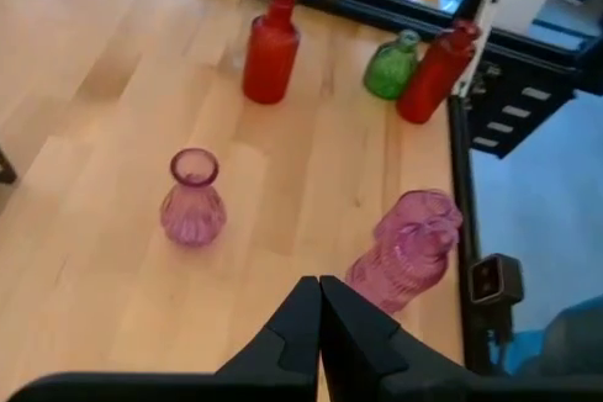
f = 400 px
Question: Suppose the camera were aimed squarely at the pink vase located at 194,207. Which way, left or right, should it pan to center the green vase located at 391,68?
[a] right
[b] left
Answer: a

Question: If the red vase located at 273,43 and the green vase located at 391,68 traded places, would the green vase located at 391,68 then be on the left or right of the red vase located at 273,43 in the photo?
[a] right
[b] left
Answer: b

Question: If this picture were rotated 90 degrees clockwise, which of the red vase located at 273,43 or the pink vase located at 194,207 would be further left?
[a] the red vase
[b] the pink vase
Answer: b

